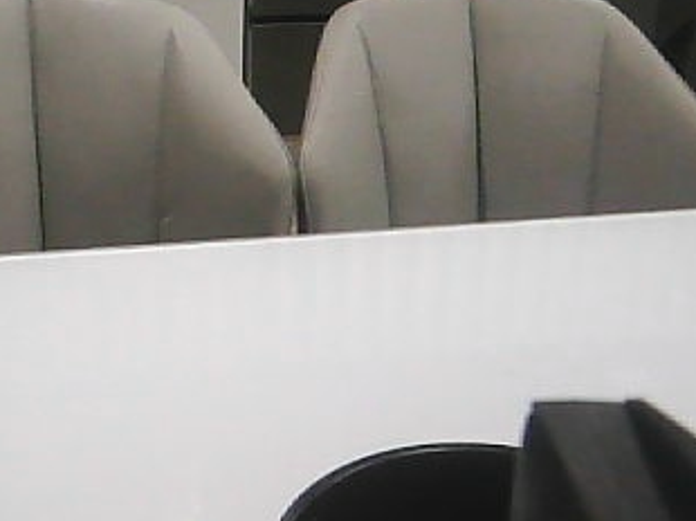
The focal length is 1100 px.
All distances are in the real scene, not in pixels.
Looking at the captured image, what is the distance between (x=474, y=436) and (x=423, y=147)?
2.067 ft

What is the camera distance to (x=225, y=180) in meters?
1.11

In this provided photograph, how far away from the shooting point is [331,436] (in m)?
0.64

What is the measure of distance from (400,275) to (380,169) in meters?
0.36

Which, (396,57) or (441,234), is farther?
(396,57)

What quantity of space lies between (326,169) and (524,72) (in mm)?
288

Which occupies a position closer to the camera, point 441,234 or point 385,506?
point 385,506

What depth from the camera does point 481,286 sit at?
0.85 m

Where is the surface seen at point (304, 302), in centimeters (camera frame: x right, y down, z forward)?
(-3.2, 3.1, 81.2)

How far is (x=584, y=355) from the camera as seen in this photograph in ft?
2.48

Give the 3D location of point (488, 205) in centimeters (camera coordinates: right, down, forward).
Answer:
(16.1, -6.4, 128.7)

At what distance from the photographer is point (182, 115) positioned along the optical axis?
1118 millimetres

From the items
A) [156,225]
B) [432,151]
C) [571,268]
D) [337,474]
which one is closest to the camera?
[337,474]

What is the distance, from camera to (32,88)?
1123 mm

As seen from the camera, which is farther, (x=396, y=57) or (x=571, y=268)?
(x=396, y=57)

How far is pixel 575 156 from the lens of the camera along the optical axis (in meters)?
1.27

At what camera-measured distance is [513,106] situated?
126.6 cm

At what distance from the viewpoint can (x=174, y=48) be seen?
1.13 meters

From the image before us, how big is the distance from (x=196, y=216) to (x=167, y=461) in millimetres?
544

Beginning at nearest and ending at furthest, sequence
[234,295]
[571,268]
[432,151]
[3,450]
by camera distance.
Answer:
[3,450] < [234,295] < [571,268] < [432,151]

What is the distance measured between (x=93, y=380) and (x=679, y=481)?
62.2cm

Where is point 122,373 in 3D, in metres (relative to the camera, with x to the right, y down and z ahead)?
(-0.144, 0.073, 0.698)

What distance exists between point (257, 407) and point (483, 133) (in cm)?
68.4
